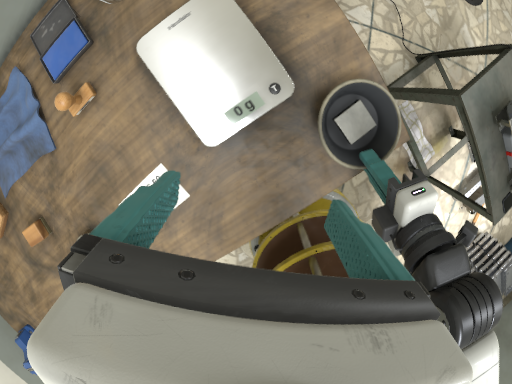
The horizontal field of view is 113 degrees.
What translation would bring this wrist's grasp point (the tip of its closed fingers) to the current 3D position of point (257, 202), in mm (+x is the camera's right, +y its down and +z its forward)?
(3, 12, 267)

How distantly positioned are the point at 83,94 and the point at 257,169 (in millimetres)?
335

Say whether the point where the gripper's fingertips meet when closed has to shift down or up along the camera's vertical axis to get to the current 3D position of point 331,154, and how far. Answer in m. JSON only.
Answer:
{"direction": "up", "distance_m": 0.061}

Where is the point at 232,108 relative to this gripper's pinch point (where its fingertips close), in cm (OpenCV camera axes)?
(-3.5, -13.2, 19.1)

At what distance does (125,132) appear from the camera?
40.2 cm

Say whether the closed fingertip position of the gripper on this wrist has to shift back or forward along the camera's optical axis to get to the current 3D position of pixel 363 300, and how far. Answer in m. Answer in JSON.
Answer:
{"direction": "back", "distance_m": 0.118}

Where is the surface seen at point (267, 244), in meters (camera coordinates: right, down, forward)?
(0.046, 0.208, 1.015)

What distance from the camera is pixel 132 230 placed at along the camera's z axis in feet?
0.325

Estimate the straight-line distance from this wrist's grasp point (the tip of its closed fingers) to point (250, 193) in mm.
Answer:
261

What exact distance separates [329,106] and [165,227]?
14.16 inches

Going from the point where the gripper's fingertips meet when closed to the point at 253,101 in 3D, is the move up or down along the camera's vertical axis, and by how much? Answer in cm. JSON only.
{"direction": "up", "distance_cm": 14.2}

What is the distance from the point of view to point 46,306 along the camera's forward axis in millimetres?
568

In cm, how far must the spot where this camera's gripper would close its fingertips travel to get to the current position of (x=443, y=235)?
20.8

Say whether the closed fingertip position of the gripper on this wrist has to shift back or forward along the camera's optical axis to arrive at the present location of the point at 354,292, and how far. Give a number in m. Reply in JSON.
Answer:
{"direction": "back", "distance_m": 0.115}

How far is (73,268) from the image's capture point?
0.067 m

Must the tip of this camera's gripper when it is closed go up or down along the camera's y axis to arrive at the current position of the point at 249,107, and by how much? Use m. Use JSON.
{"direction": "up", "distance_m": 0.134}

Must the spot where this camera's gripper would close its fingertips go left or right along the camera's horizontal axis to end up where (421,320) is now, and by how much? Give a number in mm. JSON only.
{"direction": "right", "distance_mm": 52}

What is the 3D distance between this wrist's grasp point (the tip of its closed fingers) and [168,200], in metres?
0.062

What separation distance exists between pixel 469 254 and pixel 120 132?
90.08 inches

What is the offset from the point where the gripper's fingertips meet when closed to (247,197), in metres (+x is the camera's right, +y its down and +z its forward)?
(-0.014, 0.003, 0.263)
